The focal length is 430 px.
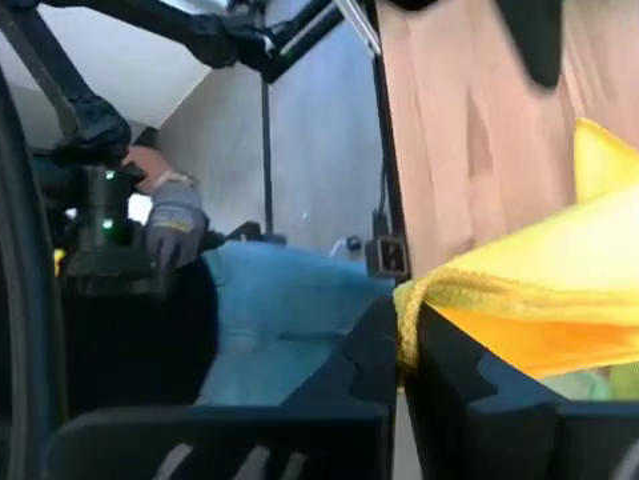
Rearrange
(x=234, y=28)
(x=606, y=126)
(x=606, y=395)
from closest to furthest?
(x=606, y=395)
(x=606, y=126)
(x=234, y=28)

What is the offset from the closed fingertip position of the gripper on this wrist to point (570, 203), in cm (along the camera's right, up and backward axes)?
(22.1, 5.4, -28.6)

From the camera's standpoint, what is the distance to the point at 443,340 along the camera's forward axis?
0.078 metres

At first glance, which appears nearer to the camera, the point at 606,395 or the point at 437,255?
the point at 606,395

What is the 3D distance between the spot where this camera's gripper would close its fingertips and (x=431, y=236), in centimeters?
42.5

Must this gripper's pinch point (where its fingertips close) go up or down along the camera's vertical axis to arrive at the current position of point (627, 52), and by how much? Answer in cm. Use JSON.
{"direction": "up", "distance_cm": 19.2}

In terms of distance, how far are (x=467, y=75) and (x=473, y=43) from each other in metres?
0.039

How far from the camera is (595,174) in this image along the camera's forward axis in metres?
0.370

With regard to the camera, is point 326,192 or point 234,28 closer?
point 234,28

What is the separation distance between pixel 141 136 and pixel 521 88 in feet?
13.417

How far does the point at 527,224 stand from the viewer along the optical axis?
424mm

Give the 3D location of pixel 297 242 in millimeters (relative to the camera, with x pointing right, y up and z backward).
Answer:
(-100, -10, -2135)

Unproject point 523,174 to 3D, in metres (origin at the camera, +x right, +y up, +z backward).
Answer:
(0.215, 0.069, -0.435)

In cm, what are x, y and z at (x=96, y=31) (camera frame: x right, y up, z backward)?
(-141.3, 132.9, -287.8)

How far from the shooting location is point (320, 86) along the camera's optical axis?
2152 millimetres

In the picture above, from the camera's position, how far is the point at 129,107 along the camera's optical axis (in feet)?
11.702

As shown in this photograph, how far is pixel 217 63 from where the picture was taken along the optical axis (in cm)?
77.1

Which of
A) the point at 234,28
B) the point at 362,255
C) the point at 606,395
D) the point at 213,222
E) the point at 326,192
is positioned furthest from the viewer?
the point at 213,222

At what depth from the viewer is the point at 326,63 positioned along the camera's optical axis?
7.004ft

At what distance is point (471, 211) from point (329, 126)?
1662 millimetres

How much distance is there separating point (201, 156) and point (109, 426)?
3256 millimetres

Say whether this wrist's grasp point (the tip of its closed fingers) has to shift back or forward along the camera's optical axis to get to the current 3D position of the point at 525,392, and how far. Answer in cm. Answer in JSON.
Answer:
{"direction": "back", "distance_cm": 5.0}

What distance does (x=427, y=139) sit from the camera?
53.8cm

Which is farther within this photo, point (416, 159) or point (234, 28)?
point (234, 28)

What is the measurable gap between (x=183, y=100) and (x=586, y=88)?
353.9 cm

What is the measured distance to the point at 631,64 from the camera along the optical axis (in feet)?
1.201

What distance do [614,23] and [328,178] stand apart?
5.422 ft
